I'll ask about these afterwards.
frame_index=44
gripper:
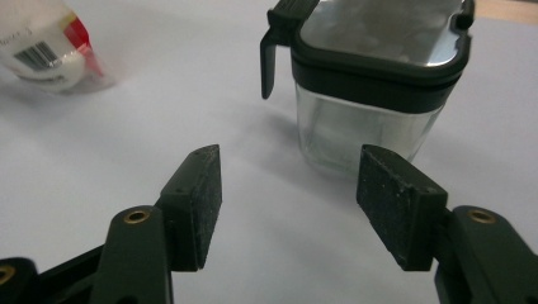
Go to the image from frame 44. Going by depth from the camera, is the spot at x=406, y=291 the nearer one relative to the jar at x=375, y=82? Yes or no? No
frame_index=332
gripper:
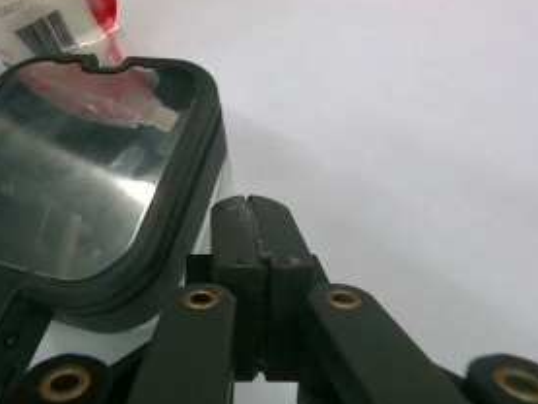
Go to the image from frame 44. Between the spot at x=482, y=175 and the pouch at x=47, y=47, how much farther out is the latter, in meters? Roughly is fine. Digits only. 0.05
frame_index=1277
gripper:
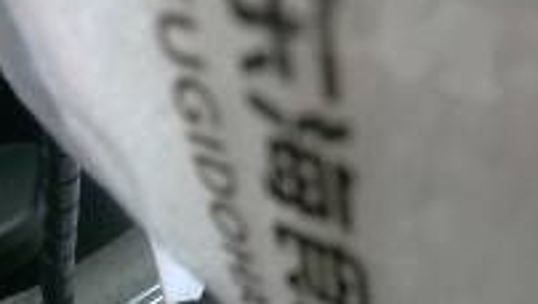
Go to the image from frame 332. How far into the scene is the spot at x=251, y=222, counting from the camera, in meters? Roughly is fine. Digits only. 0.09
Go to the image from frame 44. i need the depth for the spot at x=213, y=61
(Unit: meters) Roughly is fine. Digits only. 0.27
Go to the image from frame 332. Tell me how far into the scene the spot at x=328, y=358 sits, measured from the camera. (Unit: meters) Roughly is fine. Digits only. 0.06
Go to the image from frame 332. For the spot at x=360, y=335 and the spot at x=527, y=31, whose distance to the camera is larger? spot at x=527, y=31
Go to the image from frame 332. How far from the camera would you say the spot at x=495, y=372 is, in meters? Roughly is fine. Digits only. 0.06
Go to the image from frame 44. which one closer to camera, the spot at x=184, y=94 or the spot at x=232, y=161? spot at x=232, y=161
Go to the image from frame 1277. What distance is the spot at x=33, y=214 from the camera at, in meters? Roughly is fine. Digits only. 0.24
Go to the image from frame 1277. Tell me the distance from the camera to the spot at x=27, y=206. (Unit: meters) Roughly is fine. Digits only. 0.25
